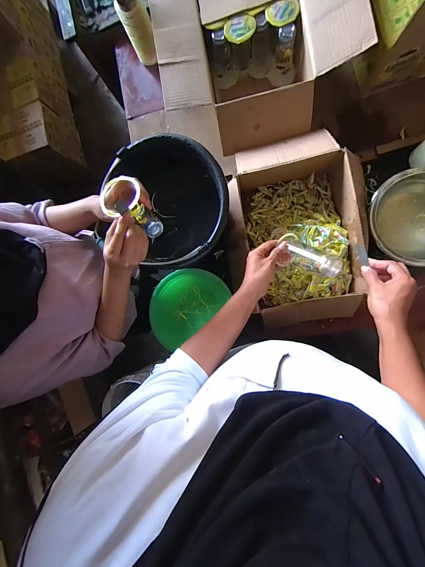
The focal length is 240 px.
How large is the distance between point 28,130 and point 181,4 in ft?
3.084

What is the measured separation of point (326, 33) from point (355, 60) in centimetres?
16.5

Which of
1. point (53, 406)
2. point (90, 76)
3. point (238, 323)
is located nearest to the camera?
point (238, 323)

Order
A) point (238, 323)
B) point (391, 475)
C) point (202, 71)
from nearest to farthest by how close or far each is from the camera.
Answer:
point (391, 475) < point (238, 323) < point (202, 71)

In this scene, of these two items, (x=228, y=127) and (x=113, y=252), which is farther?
(x=228, y=127)

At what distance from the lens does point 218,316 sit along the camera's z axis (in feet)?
1.497

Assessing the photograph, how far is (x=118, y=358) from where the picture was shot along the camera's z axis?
115.7 centimetres

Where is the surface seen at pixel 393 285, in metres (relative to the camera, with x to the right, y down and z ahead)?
(0.303, 0.004, 0.399)

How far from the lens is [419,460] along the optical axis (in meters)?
0.201

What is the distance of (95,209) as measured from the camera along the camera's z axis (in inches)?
17.86

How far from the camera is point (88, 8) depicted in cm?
74.1

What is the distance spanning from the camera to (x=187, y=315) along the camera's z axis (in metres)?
0.682

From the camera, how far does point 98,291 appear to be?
475 millimetres

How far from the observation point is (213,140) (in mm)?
708

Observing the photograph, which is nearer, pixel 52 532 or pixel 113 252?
pixel 52 532

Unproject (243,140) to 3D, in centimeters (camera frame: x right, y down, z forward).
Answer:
(8.0, -37.1, 61.8)

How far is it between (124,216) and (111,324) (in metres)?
0.225

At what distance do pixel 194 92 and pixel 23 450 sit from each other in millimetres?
1227

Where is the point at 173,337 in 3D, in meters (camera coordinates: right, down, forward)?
(-0.107, 0.147, 0.654)

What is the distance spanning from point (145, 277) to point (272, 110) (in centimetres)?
71.0

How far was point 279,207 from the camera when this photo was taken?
0.640 meters

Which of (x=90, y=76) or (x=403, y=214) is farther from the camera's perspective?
(x=90, y=76)

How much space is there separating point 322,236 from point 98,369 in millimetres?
571
